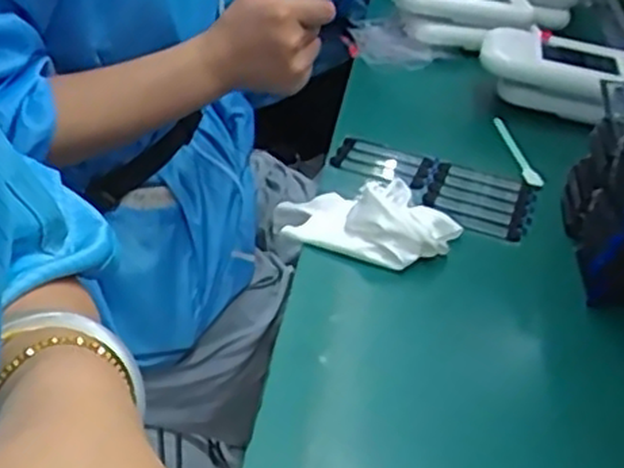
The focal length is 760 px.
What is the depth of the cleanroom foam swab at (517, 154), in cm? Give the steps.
Opposite edges: (492, 119), (540, 188)
True size ~ 7.6 cm
Size in pixels = sqrt((540 - 492)**2 + (188 - 119)**2) = 84 px
Depth = focal length * true size / size in pixels = 760 * 7.6 / 84 = 68.8 cm
